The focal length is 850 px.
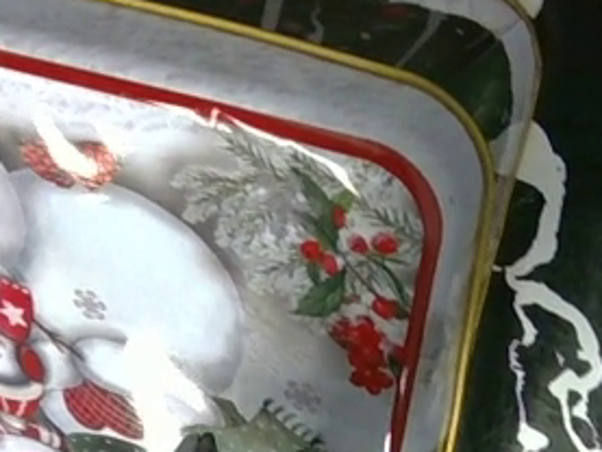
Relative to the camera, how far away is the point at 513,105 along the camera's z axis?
0.459ft

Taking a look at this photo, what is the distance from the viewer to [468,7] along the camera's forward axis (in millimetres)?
145

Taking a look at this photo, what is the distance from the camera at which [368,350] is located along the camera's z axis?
0.127 m

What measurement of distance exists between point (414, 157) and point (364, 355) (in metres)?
0.033

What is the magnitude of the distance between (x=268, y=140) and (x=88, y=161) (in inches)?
1.26

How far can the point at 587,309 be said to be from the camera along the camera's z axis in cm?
17.1

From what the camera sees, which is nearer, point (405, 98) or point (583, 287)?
point (405, 98)

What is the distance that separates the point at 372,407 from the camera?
0.132 metres

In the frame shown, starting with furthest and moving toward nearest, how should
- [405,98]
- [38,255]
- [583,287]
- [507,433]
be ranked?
[507,433] → [583,287] → [38,255] → [405,98]

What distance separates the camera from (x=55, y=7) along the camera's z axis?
0.448 ft

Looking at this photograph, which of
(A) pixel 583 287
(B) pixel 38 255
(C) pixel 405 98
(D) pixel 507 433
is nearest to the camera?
(C) pixel 405 98

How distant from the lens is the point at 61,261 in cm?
14.6

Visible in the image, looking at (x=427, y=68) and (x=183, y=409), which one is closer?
(x=427, y=68)

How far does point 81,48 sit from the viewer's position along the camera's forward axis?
0.127m

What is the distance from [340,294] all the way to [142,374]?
0.048m

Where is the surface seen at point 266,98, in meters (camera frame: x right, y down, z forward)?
(-0.005, -0.017, 0.117)

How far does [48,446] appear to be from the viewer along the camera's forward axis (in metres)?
0.177

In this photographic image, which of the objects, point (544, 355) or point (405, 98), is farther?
point (544, 355)

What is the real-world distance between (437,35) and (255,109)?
34mm

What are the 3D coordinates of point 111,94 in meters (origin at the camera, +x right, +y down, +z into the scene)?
(-0.027, -0.019, 0.125)

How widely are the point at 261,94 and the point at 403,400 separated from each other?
0.165 ft

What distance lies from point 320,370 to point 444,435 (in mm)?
29

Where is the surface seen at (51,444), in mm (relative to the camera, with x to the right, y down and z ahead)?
(-54, 47, 176)
